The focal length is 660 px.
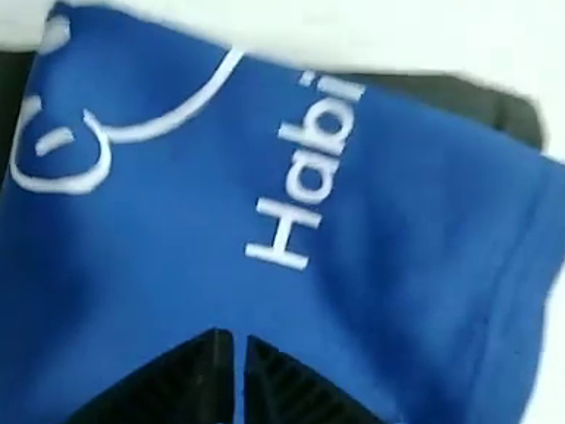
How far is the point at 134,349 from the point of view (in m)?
0.174

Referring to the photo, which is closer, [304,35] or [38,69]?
[38,69]

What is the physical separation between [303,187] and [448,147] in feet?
0.158

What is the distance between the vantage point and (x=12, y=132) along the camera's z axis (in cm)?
19.3

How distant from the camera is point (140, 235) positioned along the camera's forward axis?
17.9cm

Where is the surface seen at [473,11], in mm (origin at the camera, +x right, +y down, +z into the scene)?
(81, -85, 290)

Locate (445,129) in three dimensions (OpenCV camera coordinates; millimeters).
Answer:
(50, -25, 207)

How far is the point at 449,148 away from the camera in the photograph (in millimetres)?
208

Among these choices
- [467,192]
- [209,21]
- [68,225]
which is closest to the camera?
[68,225]

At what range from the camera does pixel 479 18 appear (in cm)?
29.1

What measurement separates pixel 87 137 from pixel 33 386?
0.219 ft

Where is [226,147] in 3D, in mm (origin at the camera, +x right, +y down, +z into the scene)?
(-16, -18, 191)

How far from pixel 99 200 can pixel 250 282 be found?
48mm

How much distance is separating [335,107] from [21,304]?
10.4 centimetres

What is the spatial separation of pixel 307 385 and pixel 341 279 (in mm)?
85

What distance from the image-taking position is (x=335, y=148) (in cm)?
20.0

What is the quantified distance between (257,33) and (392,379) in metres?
0.142

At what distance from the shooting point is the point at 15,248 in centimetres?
17.2

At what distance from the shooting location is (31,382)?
166 millimetres

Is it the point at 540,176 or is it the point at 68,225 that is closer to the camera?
the point at 68,225

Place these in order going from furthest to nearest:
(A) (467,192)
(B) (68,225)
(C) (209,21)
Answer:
1. (C) (209,21)
2. (A) (467,192)
3. (B) (68,225)

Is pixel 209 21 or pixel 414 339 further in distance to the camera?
pixel 209 21

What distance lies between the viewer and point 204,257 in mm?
185
